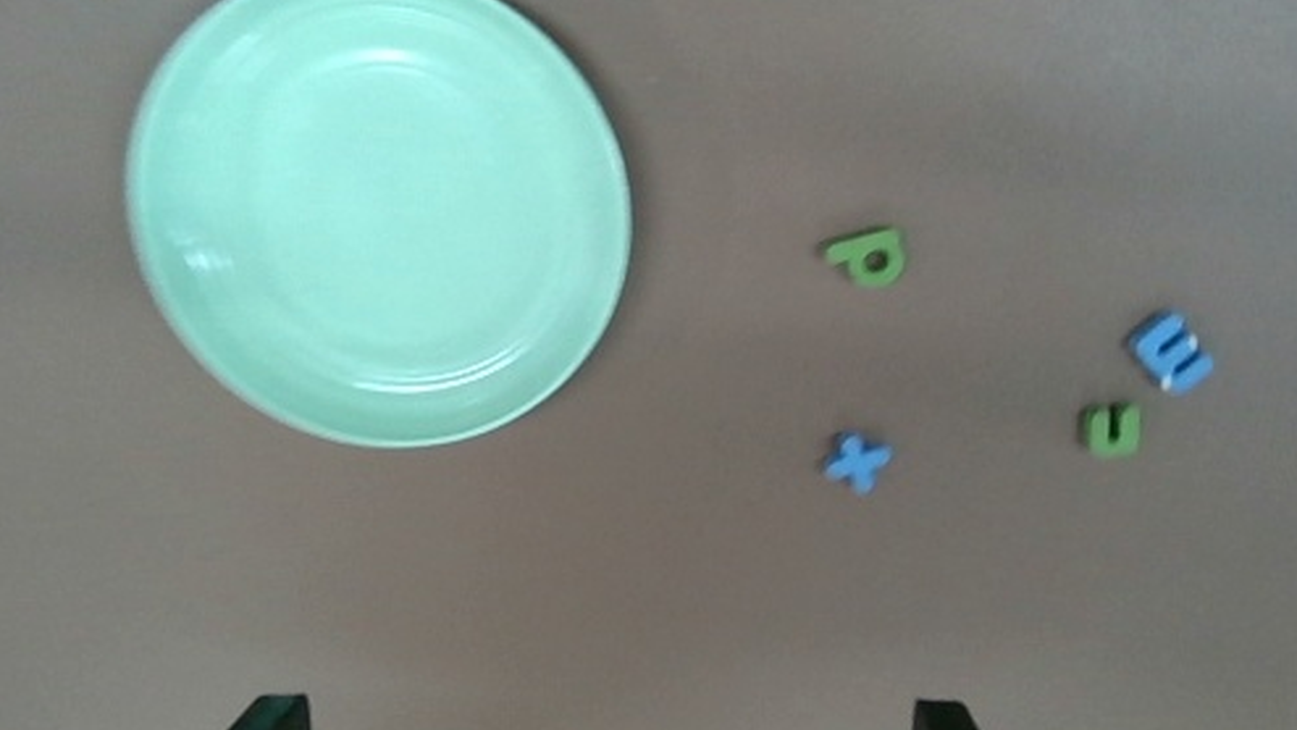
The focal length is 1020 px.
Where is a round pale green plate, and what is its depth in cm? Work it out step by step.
Position in the image: (379, 190)
Edge pixels: (129, 203), (628, 203)
Size in pixels = 628 - 129 = 499 px
Physical size ≈ 20.0 cm
Depth = focal length · physical size / size in pixels = 1020 · 20.0 / 499 = 40.9 cm
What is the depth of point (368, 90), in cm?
41.7
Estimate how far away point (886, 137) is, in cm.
43.7
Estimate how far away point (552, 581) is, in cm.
50.5
